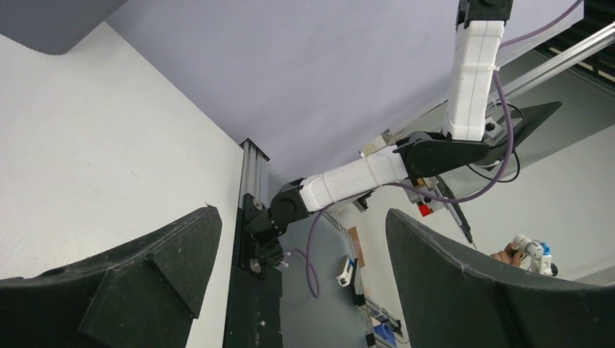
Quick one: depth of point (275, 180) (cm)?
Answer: 90 cm.
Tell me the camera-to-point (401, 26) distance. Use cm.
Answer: 75 cm.
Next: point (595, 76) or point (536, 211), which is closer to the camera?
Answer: Point (536, 211).
